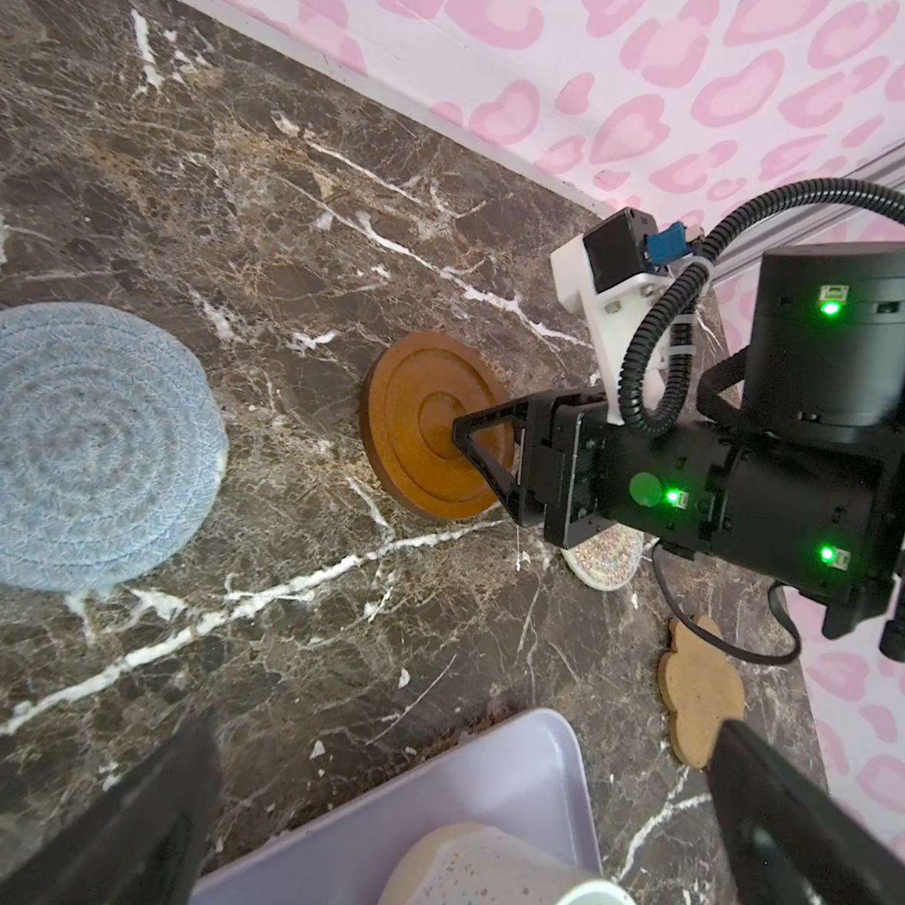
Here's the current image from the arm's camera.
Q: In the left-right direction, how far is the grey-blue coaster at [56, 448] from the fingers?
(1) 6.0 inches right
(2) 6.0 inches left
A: 2
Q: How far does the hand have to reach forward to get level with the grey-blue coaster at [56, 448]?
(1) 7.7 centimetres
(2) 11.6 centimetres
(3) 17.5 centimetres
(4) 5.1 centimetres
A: 2
